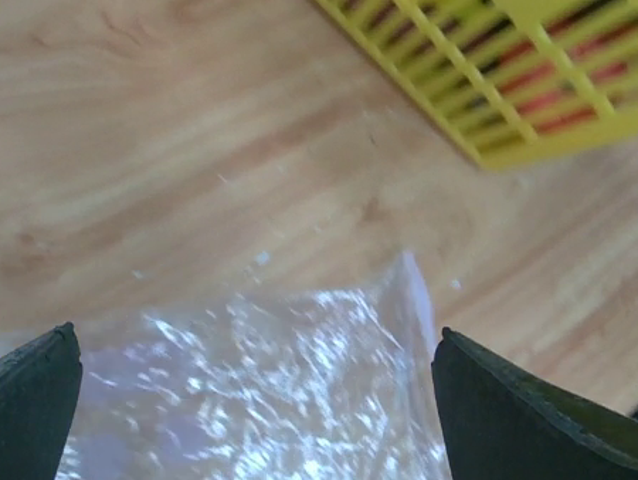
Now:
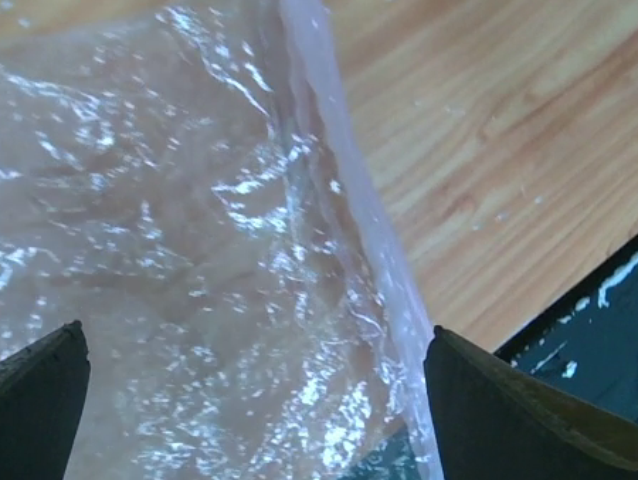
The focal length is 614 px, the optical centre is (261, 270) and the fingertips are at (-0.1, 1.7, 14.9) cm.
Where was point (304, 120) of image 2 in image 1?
[412, 351]
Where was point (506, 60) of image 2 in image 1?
[518, 327]
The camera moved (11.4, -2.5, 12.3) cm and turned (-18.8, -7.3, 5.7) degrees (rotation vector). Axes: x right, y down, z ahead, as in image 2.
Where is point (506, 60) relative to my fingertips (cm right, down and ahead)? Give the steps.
Match in image 1: (518, 327)
Lens distortion: small
Without the rotation = (518, 327) rotated by (18.8, 7.3, -5.7) degrees = (621, 86)
Parallax in x = 621 - 506 = 115 px
Pixels from centre = 621 - 261 = 360 px
Depth = (focal length × move right - pixels from centre × move ahead) / parallax = (614 × 11.4 - 360 × 12.3) / 115 = (6999.6 - 4428) / 115 = 2571.6 / 115 = 22.4 cm
Right of the camera = (x - centre x) × depth / focal length = (506 - 261) × 22.4 / 614 = 8.9 cm
Down from the camera = (y - centre y) × depth / focal length = (60 - 270) × 22.4 / 614 = -7.7 cm
Offset = (right, down, depth) - fingertips = (8.9, -7.7, 22.4) - (-0.1, 1.7, 14.9) = (9.0, -9.4, 7.5) cm
Would closing now pinch that exact spot? no
